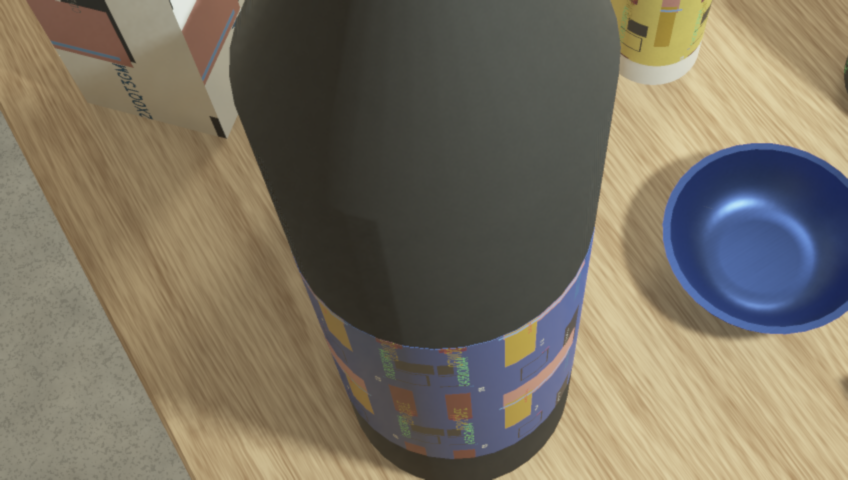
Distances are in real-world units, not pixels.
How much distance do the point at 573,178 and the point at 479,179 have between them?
0.03 metres

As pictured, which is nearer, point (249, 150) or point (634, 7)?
point (634, 7)

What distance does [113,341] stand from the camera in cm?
146.3

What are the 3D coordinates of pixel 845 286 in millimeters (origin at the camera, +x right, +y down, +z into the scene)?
(165, 18, 468)

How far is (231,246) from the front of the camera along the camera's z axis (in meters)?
0.51

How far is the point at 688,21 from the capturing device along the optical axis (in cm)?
49.0

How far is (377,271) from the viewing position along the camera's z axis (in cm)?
27.7

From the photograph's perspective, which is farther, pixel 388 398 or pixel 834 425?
pixel 834 425

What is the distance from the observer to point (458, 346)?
0.32m

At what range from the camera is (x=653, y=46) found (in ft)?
1.65

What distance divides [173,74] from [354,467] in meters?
0.18

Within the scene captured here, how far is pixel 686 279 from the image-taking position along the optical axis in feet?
1.52

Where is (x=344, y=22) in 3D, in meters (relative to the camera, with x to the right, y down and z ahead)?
(-0.015, -0.041, 0.226)

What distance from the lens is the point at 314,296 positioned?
0.33m

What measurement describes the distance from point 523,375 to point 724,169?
0.17 meters

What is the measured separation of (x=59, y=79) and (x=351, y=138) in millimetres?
350

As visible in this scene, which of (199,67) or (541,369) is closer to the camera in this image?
(541,369)
